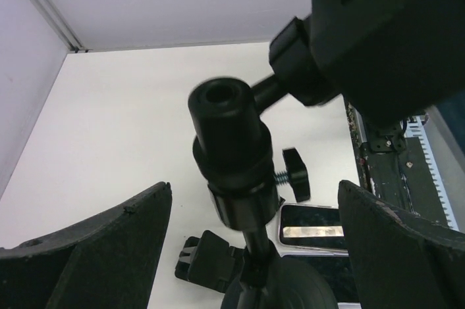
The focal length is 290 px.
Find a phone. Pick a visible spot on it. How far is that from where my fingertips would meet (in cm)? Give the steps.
Where the fingertips would meet: at (253, 187), depth ≈ 14.9 cm
Phone: at (309, 227), depth ≈ 48.7 cm
Forward = object depth - fingertip depth = 48.7 - 14.9 = 33.8 cm
Right of the fingertips ≈ 9.2 cm
Down from the fingertips ≈ 11.0 cm
Straight-line distance = √(forward² + right² + down²) = √(33.8² + 9.2² + 11.0²) = 36.7 cm
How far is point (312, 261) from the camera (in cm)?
45.6
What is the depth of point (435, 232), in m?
0.082
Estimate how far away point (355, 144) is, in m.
0.571
